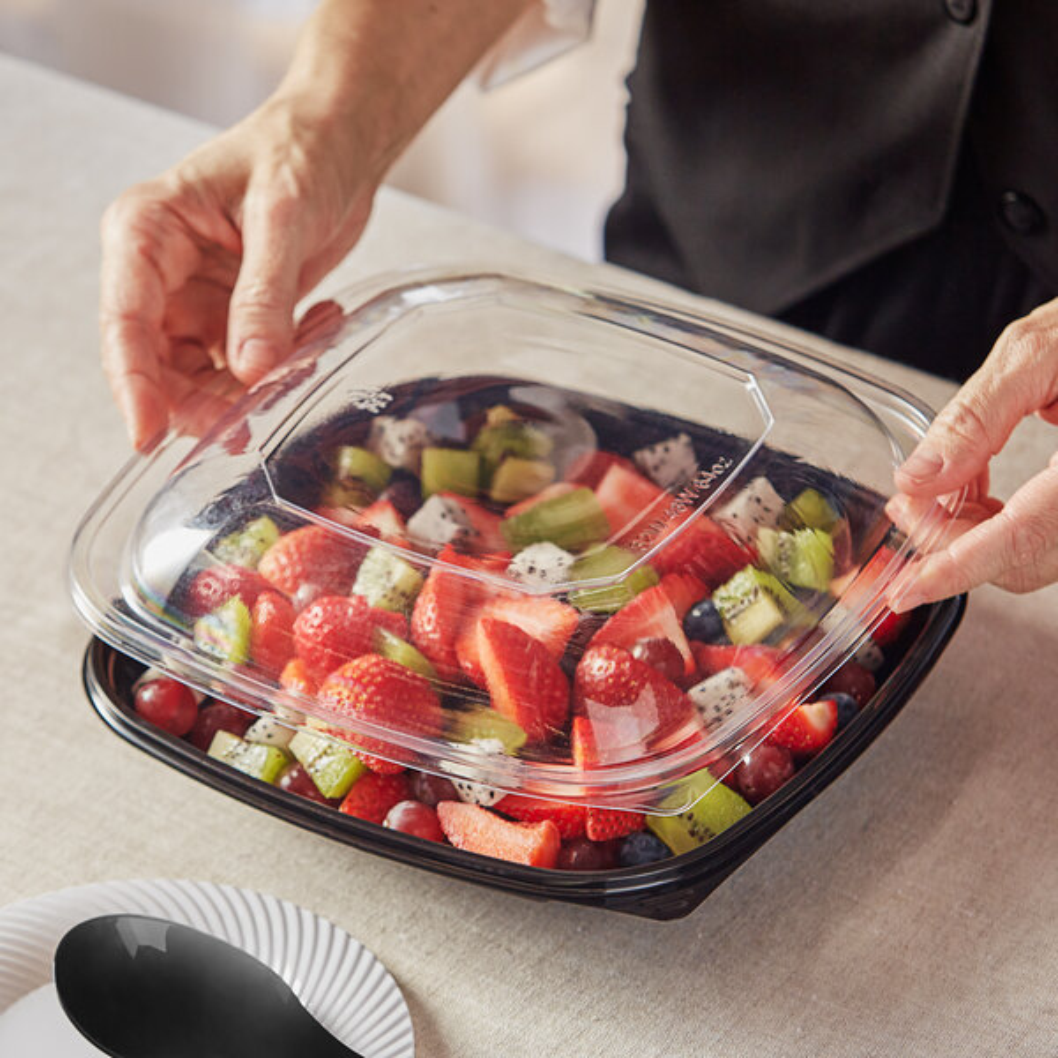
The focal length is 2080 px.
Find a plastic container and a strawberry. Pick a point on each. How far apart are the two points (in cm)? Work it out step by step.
Plastic container: at (522, 543), depth ≈ 68.2 cm
Strawberry: at (441, 616), depth ≈ 64.0 cm
Difference in the image plane ≈ 3.3 cm
Depth difference = 68.2 - 64.0 = 4.2 cm
Distance = √(difference in the image plane² + depth difference²) = √(3.3² + 4.2²) = 5.3 cm
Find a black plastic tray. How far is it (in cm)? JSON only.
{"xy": [556, 886], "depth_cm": 60.7}
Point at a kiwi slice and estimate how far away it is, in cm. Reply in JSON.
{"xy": [559, 522], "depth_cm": 69.0}
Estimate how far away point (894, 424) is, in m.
0.71
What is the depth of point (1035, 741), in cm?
70.4
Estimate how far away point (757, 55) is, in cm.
91.7
